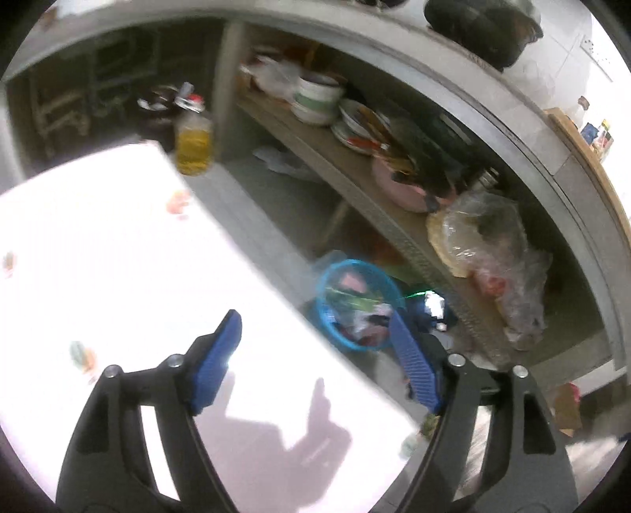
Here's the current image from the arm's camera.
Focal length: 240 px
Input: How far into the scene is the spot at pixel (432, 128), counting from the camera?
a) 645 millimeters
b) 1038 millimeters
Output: a
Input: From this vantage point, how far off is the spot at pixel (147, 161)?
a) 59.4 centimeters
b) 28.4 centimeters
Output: b
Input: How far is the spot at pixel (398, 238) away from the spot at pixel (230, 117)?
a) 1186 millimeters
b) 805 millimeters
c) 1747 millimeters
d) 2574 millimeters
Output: b
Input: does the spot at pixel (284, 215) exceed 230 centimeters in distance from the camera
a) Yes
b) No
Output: b
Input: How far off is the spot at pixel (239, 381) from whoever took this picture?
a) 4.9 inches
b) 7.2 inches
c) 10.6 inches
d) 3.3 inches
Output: b
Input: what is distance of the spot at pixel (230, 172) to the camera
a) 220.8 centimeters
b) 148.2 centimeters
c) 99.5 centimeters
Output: c
